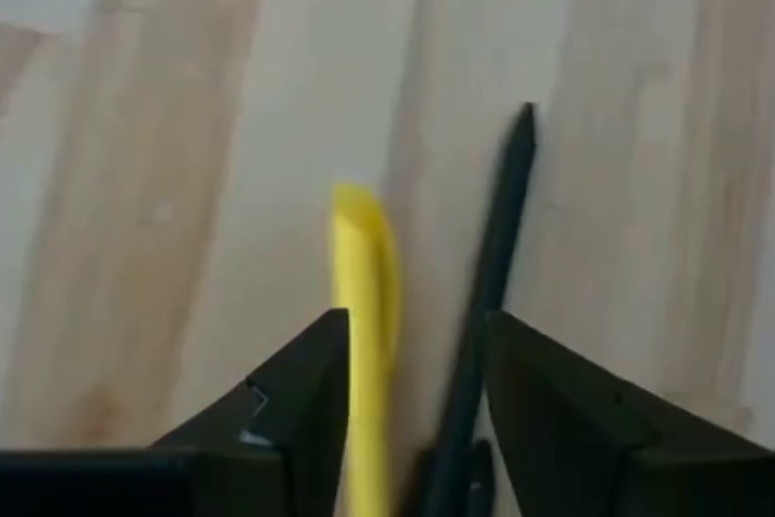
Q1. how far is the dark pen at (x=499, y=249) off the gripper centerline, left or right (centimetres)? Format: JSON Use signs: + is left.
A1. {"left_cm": -3.4}

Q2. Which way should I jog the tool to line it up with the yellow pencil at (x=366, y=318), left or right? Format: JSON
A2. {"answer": "left"}

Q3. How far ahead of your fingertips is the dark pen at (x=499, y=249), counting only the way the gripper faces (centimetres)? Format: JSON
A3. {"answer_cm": 7.5}

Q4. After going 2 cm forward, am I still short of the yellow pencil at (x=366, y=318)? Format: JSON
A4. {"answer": true}

